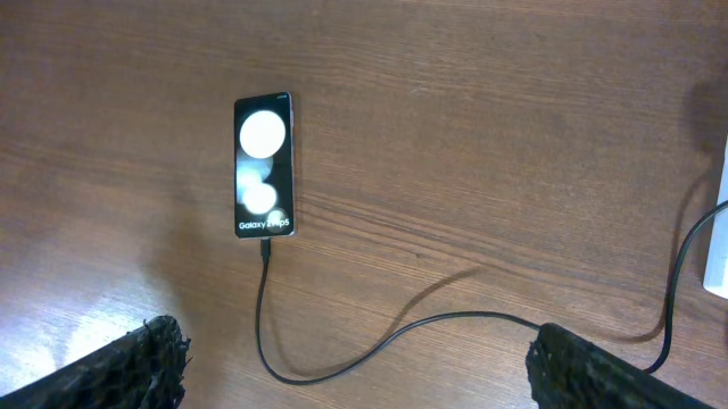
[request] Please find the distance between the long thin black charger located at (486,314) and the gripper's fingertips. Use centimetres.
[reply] 29.2
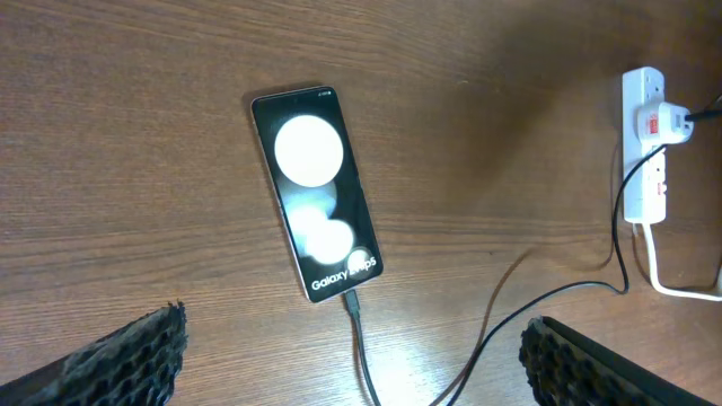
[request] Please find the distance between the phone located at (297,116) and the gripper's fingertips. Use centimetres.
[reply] 22.1
